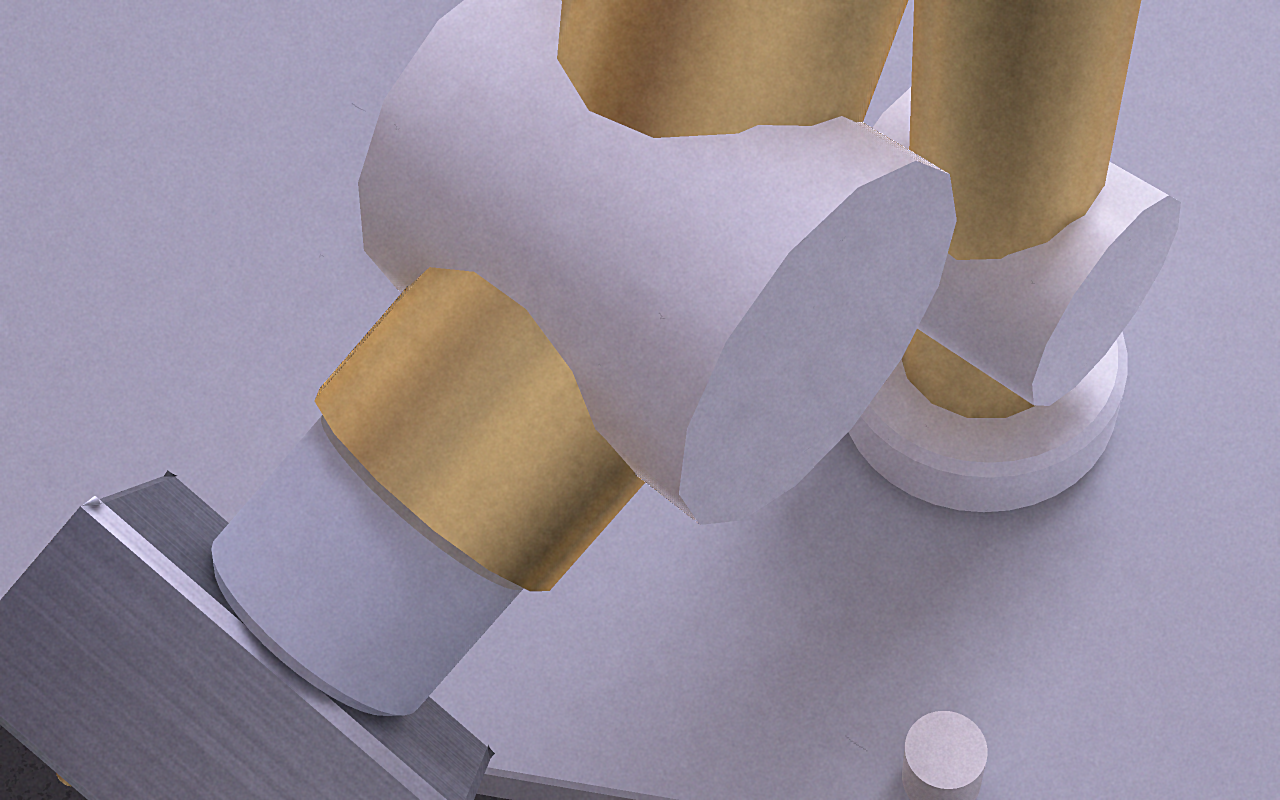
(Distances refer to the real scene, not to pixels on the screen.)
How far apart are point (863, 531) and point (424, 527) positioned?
0.340 meters

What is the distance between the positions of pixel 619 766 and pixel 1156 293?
29.4 cm

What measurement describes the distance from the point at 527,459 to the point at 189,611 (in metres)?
0.073

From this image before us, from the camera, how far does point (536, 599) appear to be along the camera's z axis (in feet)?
2.064

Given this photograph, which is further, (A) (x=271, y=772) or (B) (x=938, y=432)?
(B) (x=938, y=432)

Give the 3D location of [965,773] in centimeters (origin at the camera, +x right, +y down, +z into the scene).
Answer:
(10.9, 12.5, 54.7)

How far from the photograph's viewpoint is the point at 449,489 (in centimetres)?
31.0

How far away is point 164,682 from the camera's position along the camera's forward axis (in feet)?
1.051

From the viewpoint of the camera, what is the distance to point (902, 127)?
548 millimetres

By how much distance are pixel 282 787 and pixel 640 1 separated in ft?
0.543

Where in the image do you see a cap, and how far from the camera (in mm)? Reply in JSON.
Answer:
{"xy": [944, 758], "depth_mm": 550}

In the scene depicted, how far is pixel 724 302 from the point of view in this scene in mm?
284

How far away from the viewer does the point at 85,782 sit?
32.2 cm

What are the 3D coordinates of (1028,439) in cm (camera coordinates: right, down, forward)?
(14.3, 1.5, 60.5)

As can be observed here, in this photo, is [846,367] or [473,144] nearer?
[473,144]

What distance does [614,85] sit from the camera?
0.299 m

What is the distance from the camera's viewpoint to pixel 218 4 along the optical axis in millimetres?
822

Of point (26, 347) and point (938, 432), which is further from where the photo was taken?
point (26, 347)
